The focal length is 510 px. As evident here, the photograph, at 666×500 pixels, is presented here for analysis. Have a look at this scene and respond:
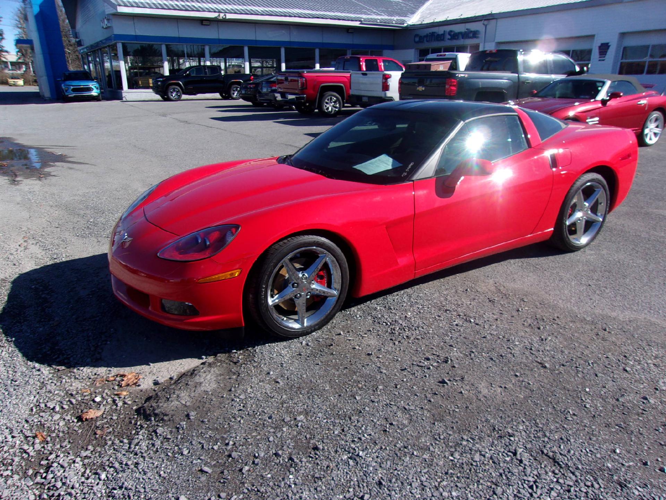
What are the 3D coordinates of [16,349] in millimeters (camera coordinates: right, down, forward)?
(-1951, 614, 3125)

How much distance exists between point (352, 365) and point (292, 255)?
0.75m

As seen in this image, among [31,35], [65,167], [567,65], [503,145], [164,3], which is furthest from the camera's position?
[31,35]

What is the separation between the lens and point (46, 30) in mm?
31422

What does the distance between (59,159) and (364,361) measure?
8687 mm

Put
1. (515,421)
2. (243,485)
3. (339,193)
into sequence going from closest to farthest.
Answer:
(243,485), (515,421), (339,193)

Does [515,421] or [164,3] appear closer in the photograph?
[515,421]

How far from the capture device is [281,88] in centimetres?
1658

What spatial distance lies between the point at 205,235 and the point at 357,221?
3.14 ft

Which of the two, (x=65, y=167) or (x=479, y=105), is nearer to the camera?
(x=479, y=105)

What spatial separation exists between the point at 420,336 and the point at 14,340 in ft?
8.51

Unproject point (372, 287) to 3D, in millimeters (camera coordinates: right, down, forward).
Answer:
(273, 256, 3486)

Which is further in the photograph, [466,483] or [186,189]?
[186,189]

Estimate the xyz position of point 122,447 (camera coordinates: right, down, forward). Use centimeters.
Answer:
(-97, 92, 235)

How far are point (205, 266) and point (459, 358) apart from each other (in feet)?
5.25

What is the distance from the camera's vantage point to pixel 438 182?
11.9 ft

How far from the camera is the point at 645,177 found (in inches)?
309

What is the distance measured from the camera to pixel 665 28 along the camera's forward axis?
19.7 m

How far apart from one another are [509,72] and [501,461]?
11943mm

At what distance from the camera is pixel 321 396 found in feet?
8.91

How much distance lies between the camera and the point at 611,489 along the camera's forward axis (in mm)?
2123

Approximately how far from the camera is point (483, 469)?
2225 millimetres

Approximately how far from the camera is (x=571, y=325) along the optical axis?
3.44 metres
